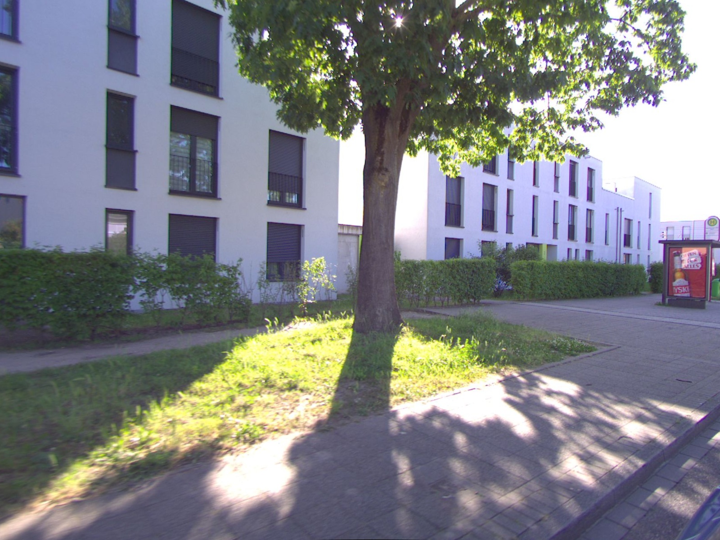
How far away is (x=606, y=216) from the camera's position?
33.0m

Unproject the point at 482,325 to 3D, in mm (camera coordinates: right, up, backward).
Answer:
(2296, -990, -8276)

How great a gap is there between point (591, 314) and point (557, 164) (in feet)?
64.0

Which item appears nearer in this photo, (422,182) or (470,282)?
(470,282)

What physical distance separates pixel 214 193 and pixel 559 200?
22.6 m

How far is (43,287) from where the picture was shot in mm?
6717

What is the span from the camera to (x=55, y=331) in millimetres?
7549

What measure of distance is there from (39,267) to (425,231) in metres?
15.0

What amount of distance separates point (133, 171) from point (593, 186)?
30.7 m

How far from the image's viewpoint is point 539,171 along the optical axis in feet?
85.9

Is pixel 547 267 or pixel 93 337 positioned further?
pixel 547 267

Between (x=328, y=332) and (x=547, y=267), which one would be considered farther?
(x=547, y=267)

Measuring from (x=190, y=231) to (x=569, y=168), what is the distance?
2488 centimetres

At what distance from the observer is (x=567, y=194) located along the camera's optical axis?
93.3ft

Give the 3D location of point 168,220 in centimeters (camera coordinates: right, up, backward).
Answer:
(-521, 130, -1235)

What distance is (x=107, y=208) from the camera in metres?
11.4

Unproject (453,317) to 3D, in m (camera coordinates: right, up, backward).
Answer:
(1.89, -0.91, -8.90)

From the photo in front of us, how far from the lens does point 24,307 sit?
672cm

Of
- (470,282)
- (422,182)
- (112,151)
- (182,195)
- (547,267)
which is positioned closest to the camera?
(112,151)

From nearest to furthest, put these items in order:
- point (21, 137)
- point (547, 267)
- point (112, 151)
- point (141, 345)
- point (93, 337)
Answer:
point (141, 345) < point (93, 337) < point (21, 137) < point (112, 151) < point (547, 267)

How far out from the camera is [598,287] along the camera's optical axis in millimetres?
18518

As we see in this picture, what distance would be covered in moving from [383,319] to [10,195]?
8958 mm

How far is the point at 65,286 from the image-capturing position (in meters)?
6.80
